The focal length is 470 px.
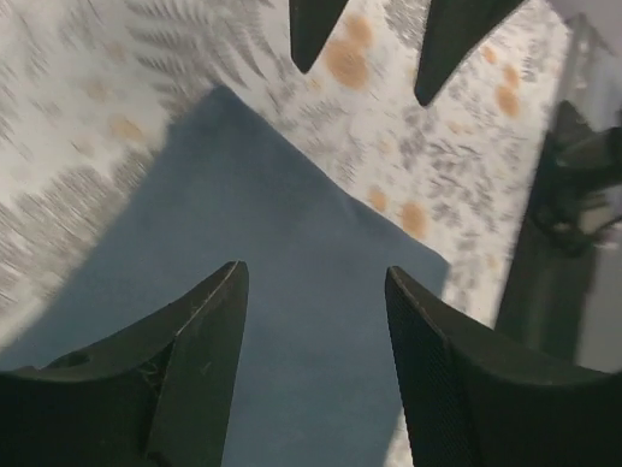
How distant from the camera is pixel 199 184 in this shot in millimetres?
293

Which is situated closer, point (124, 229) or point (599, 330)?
point (124, 229)

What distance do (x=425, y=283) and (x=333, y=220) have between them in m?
0.096

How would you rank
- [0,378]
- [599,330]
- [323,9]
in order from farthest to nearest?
[599,330]
[323,9]
[0,378]

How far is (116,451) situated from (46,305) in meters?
0.206

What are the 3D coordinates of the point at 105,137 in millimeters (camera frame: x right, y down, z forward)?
(-119, -55, 271)

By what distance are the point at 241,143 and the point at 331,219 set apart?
8.4cm

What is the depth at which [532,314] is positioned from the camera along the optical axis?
1.460 ft

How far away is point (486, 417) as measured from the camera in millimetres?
61

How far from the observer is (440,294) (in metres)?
0.384

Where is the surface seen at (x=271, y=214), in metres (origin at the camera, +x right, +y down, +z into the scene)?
(-0.026, -0.013, 0.315)

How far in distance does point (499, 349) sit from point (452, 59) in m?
0.128

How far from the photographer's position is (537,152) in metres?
0.516

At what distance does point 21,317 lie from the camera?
23.1 cm

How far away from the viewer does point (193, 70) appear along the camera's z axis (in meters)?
0.311

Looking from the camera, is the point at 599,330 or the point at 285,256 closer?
the point at 285,256

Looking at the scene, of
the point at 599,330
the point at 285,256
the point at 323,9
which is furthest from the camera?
the point at 599,330

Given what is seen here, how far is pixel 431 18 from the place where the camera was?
0.163m

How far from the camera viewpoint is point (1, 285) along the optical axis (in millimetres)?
229

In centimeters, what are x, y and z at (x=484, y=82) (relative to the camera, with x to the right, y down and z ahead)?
(18.5, -16.1, 49.3)

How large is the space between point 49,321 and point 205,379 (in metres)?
0.171

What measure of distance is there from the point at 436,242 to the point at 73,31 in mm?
302
